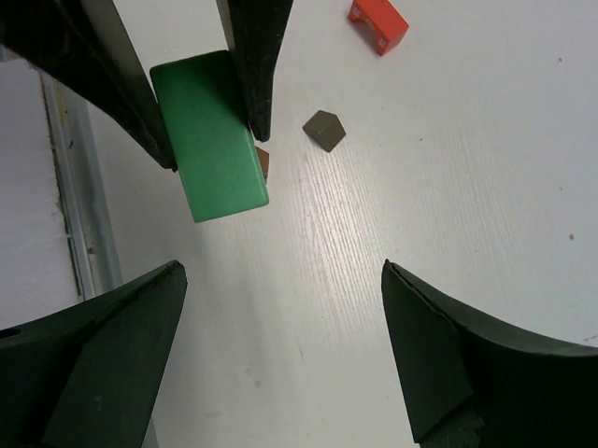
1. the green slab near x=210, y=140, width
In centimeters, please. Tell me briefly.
The real-world width of the green slab near x=210, y=140 is close to 2.8 cm.
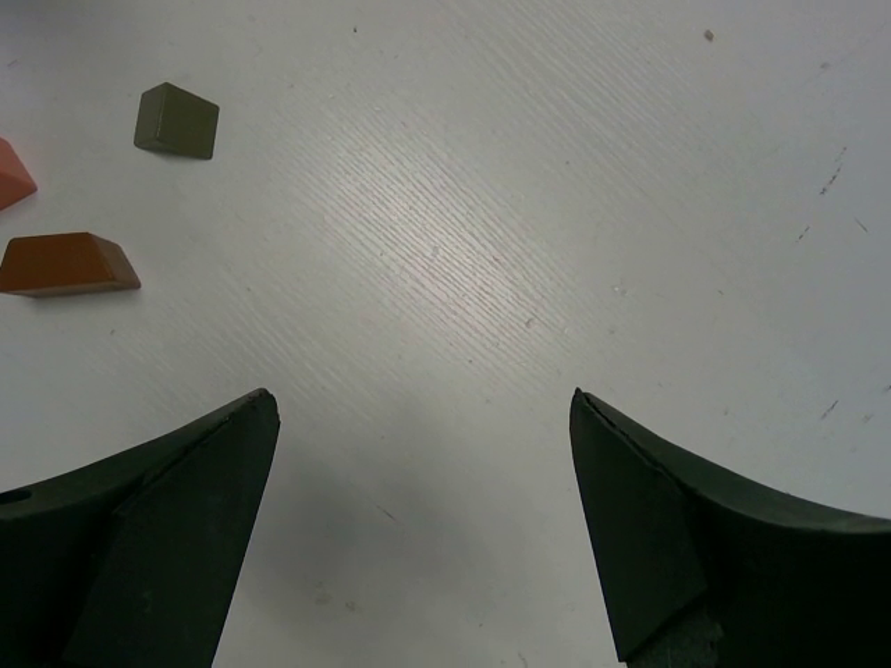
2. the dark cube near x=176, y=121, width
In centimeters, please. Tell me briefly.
The real-world width of the dark cube near x=176, y=121 is close to 3.7 cm.
